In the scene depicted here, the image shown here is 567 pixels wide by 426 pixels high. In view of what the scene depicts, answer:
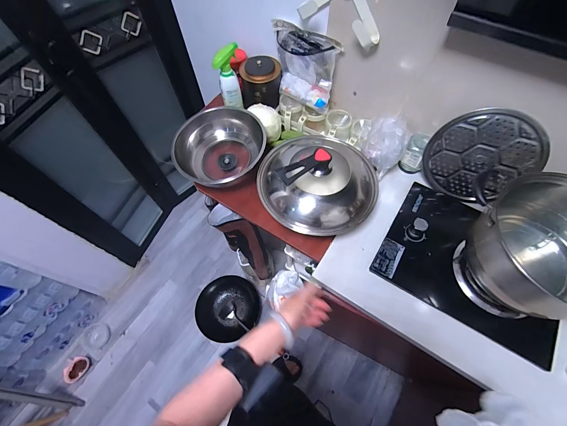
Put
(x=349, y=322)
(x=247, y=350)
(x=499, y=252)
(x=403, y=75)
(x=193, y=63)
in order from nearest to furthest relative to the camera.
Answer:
(x=247, y=350), (x=499, y=252), (x=403, y=75), (x=193, y=63), (x=349, y=322)

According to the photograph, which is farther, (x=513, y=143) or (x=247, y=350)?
(x=513, y=143)

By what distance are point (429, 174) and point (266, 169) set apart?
0.469m

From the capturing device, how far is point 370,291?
27.49 inches

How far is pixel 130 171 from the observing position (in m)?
1.300

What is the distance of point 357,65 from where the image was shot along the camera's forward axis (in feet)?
2.503

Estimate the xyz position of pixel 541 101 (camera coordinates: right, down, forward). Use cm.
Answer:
(69.0, -29.8, 73.9)

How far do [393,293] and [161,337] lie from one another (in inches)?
44.98

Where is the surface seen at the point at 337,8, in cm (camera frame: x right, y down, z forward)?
(13.1, -49.9, 67.5)

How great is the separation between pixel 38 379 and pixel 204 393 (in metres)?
1.357

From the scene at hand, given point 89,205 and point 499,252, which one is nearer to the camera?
point 499,252

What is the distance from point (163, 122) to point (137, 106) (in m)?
0.130

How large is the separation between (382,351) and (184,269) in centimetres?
105.3

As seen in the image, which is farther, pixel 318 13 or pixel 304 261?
pixel 304 261

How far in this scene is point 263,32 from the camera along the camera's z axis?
1070 millimetres

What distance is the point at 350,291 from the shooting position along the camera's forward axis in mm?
703

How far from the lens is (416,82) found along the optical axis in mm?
744

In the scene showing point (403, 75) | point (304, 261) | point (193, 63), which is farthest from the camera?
point (193, 63)

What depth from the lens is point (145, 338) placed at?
132.5cm

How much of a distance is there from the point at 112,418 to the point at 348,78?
158.8 centimetres

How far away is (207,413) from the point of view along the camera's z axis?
0.375 m

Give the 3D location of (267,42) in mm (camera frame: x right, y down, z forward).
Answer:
(-62, -674, 1091)

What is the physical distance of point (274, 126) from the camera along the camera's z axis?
0.858 meters
